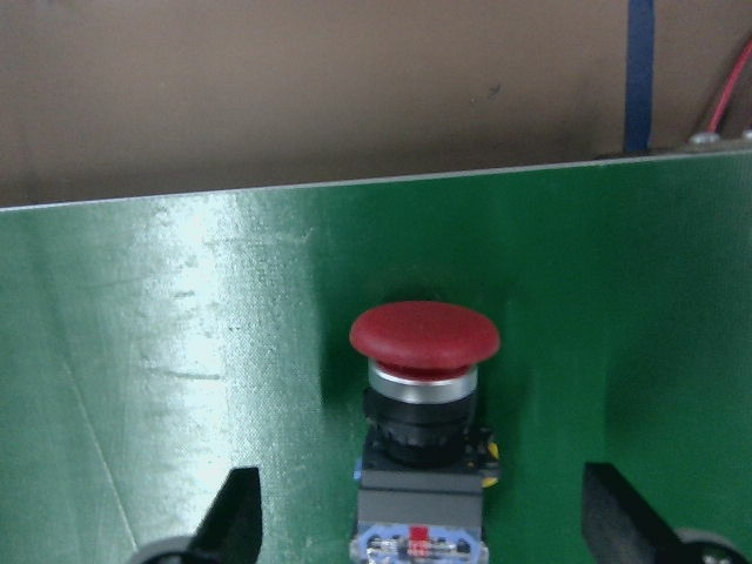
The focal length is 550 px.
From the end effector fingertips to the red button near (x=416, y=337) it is 45 mm.
